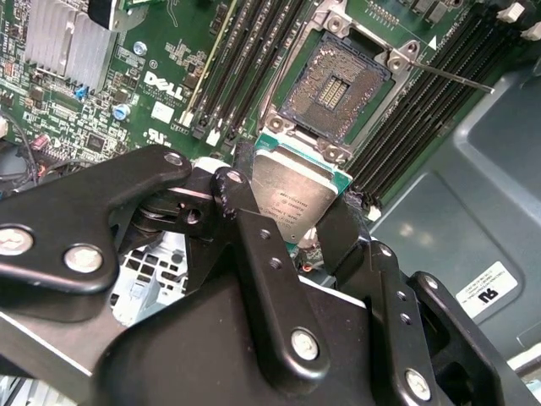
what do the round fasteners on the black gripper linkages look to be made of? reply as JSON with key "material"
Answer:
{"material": "metal"}
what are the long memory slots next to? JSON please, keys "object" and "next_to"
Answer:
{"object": "long memory slots", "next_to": "CPU socket"}
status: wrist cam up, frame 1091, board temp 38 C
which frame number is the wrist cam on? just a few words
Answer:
frame 1091
From where the camera stands, is the surface at 232,111 or the cpu @ 292,190 closer? Return JSON.
Answer:
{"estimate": "cpu @ 292,190"}
Tell me if the surface at 188,343 is farther away than the surface at 21,52. Return JSON.
Answer:
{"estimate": false}
Figure out whether the surface at 102,257 or the surface at 110,118 is nearer the camera. Return JSON.
Answer:
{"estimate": "surface at 102,257"}
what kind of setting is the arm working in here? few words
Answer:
inside an open computer or server chassis
